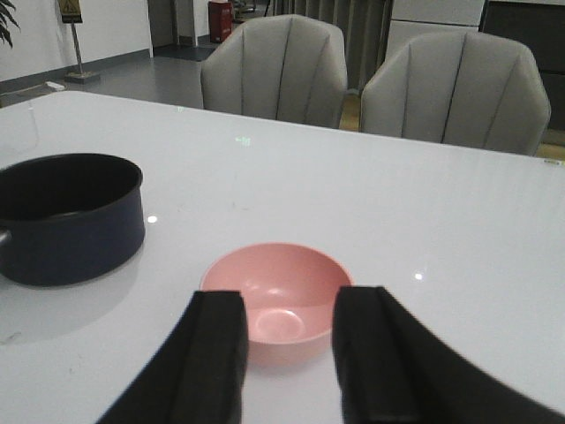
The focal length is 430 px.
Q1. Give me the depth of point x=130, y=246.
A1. approx. 48.3 centimeters

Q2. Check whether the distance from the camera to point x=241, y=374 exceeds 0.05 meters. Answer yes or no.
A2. yes

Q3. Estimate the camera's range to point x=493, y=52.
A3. approx. 117.2 centimeters

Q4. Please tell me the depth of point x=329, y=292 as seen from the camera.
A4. approx. 40.3 centimeters

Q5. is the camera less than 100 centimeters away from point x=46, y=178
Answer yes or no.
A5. yes

